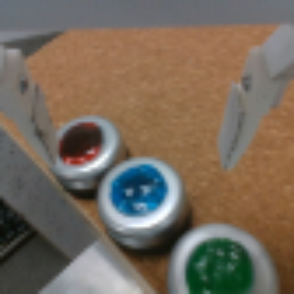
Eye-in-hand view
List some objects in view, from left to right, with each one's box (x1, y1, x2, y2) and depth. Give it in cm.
- black keyboard: [0, 200, 32, 259], 179.3 cm
- red push button: [60, 122, 102, 164], 31.5 cm
- blue push button: [112, 164, 168, 217], 26.9 cm
- green push button: [186, 238, 256, 294], 22.3 cm

